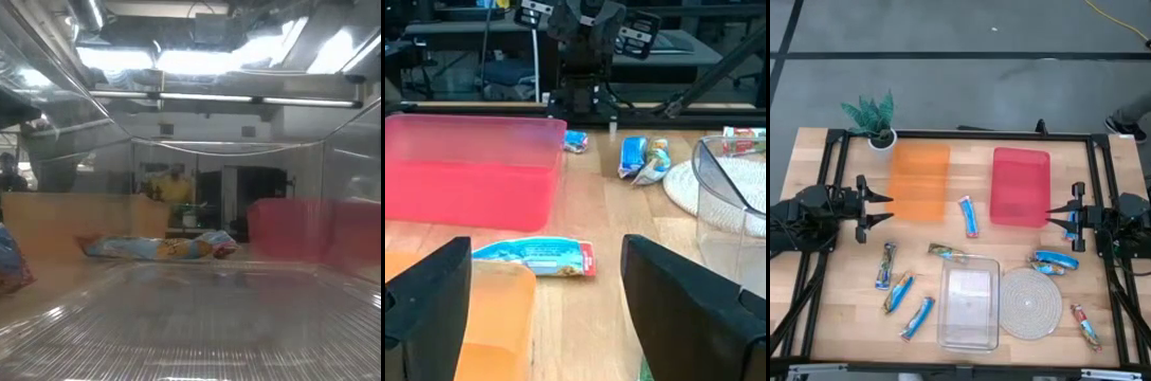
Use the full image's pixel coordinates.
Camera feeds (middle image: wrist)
1. i need the depth for the blue bar at <532, 255>
Give it in inches. Just the number.
14.3
2. What is the Euclidean distance between the spot at <398, 121> and the blue bar at <532, 255>? Give it in inches. Just the number.
13.4
3. The spot at <398, 121> is how far from the camera? Give it in inches. Just the number.
22.6
4. distance from camera to the spot at <689, 58>? Give it in inches. Just the number.
42.6
5. Please estimate how far the spot at <455, 7> lies from the spot at <455, 322>. Give it in inches. Just the number.
47.7
6. The spot at <412, 255> and the spot at <484, 139>: which of them is farther from the lens?
spot at <484, 139>
